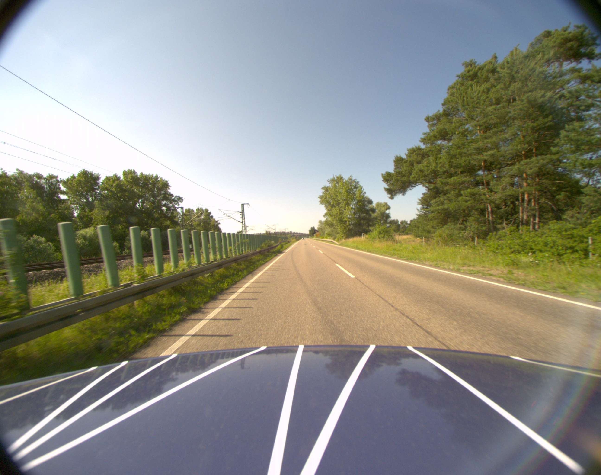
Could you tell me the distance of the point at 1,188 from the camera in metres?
40.4

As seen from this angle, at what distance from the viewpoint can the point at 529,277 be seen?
7.29m

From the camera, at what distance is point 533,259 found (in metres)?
8.91

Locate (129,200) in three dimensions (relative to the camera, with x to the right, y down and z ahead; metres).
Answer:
(-44.18, -10.13, 54.19)

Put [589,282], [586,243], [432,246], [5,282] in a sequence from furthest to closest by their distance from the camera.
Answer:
[432,246] → [586,243] → [589,282] → [5,282]

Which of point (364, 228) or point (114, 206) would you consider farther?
point (364, 228)

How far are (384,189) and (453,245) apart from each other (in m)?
10.2

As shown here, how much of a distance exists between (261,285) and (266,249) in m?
11.5

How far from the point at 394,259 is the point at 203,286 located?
1129 cm

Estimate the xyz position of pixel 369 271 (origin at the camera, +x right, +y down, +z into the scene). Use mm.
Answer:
(3058, 1437, 9567)

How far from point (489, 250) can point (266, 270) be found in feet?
38.6

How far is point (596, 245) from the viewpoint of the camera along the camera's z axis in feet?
24.2

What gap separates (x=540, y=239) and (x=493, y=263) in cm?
230

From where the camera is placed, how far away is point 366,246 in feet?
88.5

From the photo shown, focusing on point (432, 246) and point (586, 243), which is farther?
point (432, 246)

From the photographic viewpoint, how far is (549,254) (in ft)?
27.2

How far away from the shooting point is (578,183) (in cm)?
1101

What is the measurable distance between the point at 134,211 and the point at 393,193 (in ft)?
211

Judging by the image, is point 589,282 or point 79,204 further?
point 79,204

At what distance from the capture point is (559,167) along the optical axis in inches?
405

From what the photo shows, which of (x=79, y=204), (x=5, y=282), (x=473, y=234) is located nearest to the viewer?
(x=5, y=282)

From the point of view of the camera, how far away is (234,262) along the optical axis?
1042 cm

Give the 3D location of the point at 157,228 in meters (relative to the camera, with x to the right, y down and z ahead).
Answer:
(-43.64, -3.37, 63.78)
